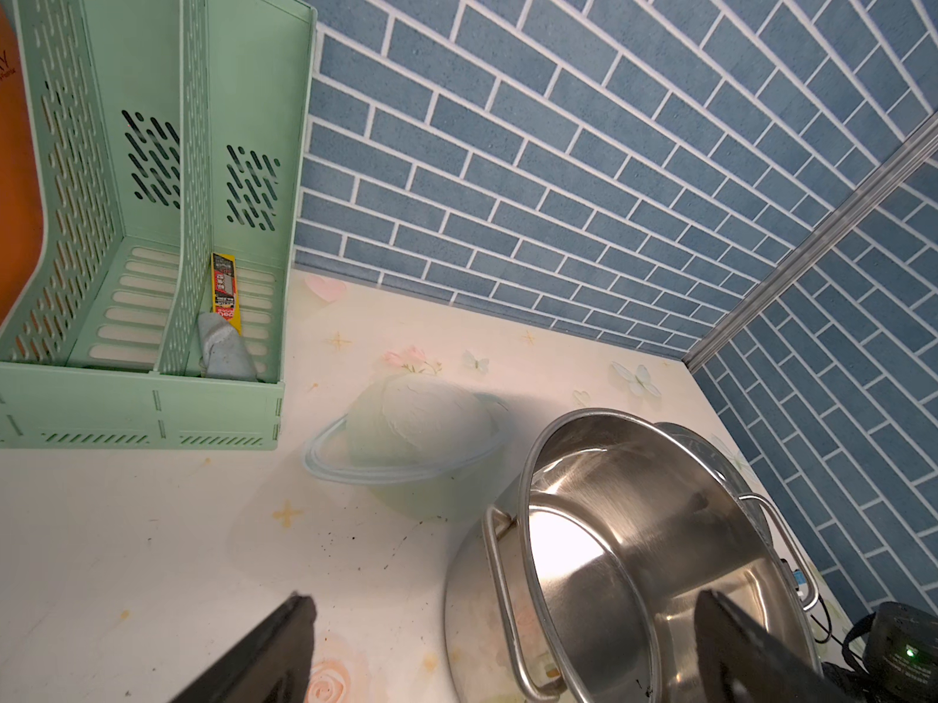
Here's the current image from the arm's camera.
Q1. Is the tool tip left of the pot near (617, 528)?
A1. yes

Q2. how far forward must the claw go to be level with the pot near (617, 528)
A2. roughly 26.1 cm

